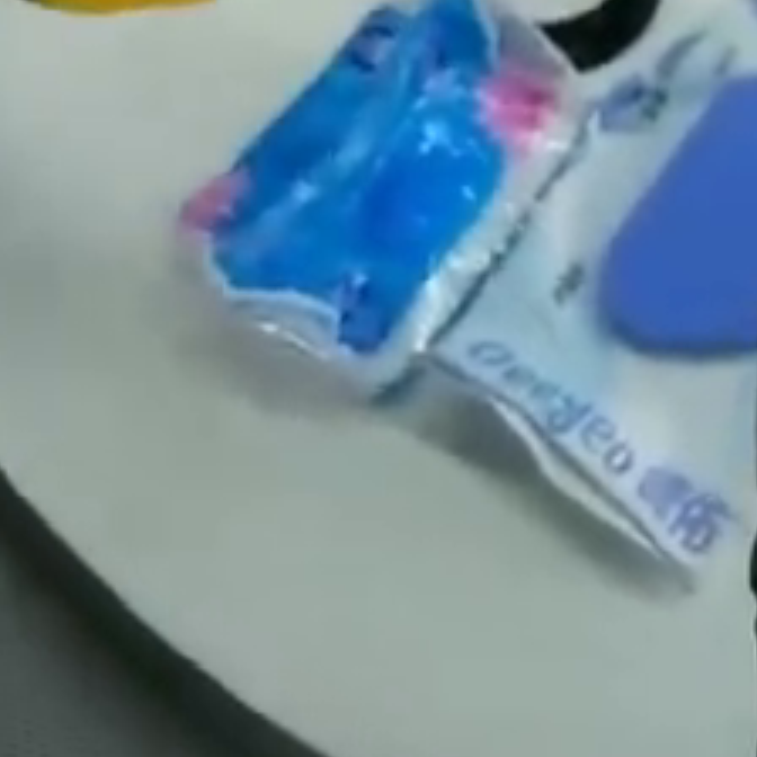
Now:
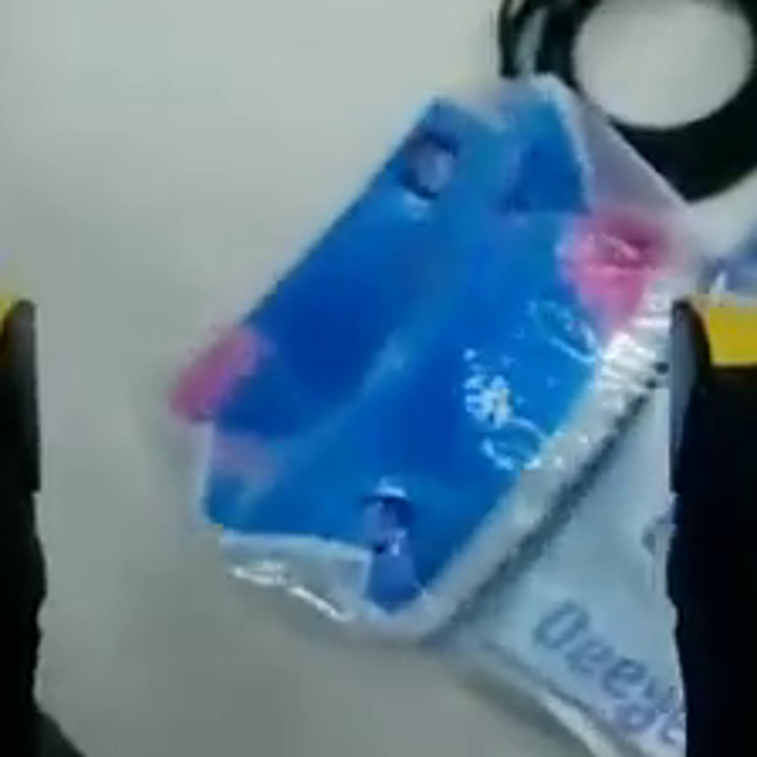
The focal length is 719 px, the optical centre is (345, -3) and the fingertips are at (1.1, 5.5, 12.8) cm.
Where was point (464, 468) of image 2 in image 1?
[407, 254]
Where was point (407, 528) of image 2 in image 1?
[365, 304]
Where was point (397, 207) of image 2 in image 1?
[349, 79]
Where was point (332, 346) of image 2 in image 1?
[304, 176]
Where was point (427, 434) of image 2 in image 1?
[377, 231]
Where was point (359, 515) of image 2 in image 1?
[329, 291]
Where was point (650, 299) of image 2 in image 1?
[542, 134]
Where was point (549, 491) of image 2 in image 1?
[472, 272]
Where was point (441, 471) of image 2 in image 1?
[389, 255]
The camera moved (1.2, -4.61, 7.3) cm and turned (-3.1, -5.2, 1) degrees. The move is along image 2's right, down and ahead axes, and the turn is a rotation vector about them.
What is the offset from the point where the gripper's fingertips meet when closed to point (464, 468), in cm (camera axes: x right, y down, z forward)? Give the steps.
Same point in image 1: (407, 254)
Lens distortion: too large to triangulate
Depth by eye ≈ 14.4 cm
Right of the camera ≈ 2.8 cm
Down from the camera ≈ 11.3 cm
Offset = (right, down, depth) − fingertips = (2.8, 11.3, 14.4) − (1.1, 5.5, 12.8) = (1.7, 5.8, 1.6) cm
Between the fingers? no
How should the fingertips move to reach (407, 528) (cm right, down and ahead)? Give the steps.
Same point in image 1: (365, 304)
Lens distortion: too large to triangulate
Depth by eye ≈ 13.6 cm
Right of the camera ≈ 1.5 cm
Down from the camera ≈ 12.6 cm
Offset = (right, down, depth) − fingertips = (1.5, 12.6, 13.6) − (1.1, 5.5, 12.8) = (0.4, 7.1, 0.8) cm
Between the fingers? no
